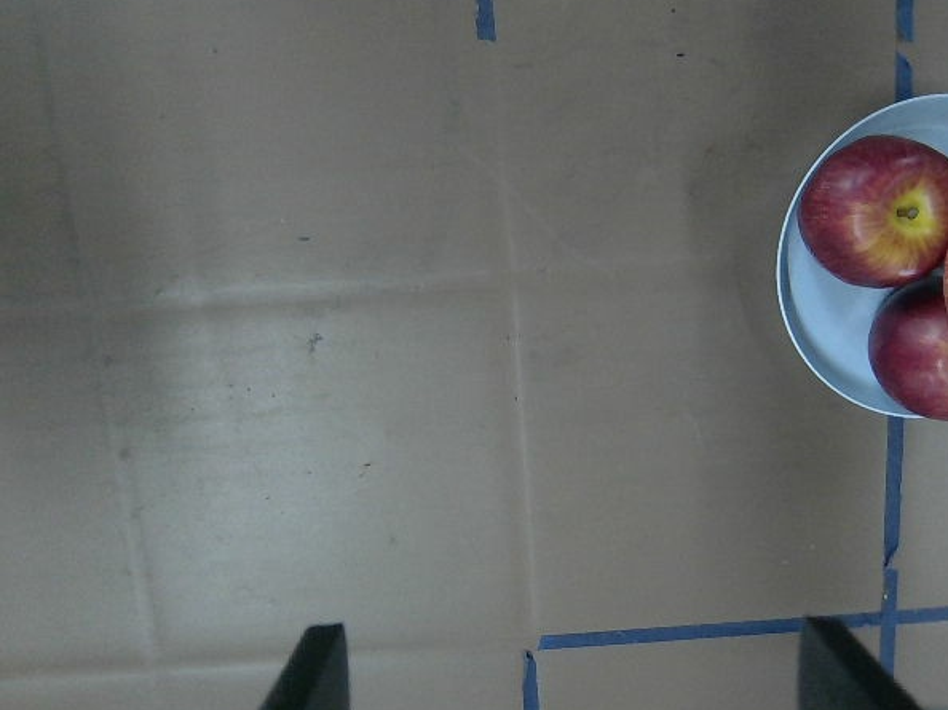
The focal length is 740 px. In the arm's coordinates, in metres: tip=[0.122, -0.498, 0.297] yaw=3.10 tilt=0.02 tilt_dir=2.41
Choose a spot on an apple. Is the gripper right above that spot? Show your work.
Apple: at (884, 200)
Where the gripper would land: (530, 412)
Gap right in the picture ≈ 0.174 m
Gap up in the picture ≈ 0.115 m
Picture right, in the arm's axes = (cos(yaw), sin(yaw)) = (cos(3.10), sin(3.10)) = (-0.999, 0.042)
Picture up, in the arm's axes = (-sin(yaw), cos(yaw)) = (-0.042, -0.999)
Move = gap right × picture right + gap up × picture up = 0.174 × (-0.999, 0.042) + 0.115 × (-0.042, -0.999) = (-0.179, -0.108) m
Target = tip + move = (0.122, -0.498) + (-0.179, -0.108) = (-0.057, -0.606) m
Length of the move = √((-0.179)² + (-0.108)²) = 0.209 m
Lined up (within 0.02 m)? 0.209 ≥ 0.02, so no
